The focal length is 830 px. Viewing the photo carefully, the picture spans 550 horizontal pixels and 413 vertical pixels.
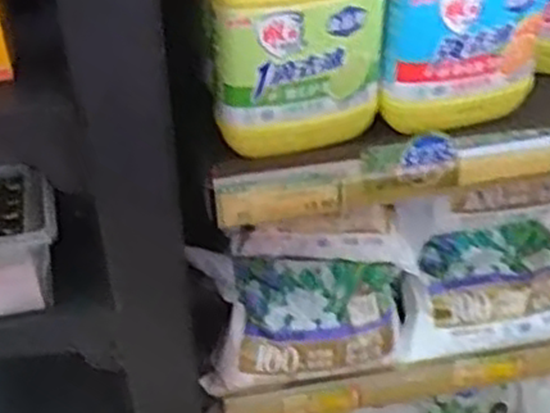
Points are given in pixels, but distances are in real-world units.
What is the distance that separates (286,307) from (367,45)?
0.978 feet

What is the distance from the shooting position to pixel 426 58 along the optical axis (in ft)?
2.362

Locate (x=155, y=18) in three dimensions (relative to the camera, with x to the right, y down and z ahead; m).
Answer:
(-0.091, -0.143, 0.639)

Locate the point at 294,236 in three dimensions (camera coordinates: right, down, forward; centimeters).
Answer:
(2.0, 3.2, 88.6)

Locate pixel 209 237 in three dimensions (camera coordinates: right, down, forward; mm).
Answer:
(-72, 35, 920)

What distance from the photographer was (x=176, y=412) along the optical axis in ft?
2.971

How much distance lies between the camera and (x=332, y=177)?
736 millimetres

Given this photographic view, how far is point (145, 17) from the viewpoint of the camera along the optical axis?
0.629m

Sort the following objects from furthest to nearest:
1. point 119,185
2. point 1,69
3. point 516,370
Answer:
1. point 516,370
2. point 119,185
3. point 1,69

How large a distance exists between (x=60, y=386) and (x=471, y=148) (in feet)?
1.553

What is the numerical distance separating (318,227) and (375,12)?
0.269 metres

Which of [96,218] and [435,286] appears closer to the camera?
[96,218]

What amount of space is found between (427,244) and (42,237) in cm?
44.8

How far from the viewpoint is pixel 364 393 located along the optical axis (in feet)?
3.076

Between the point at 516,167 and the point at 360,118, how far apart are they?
152 millimetres

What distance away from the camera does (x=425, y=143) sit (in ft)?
2.452

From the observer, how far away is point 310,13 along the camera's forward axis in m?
0.668

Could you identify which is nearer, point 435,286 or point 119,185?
point 119,185

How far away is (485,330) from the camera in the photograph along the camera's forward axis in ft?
3.007

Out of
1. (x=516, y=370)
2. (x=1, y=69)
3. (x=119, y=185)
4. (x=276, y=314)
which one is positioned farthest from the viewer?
(x=516, y=370)

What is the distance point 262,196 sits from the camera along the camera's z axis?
0.728 m

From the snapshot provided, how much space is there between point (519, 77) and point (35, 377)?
553mm

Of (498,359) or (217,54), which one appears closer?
(217,54)
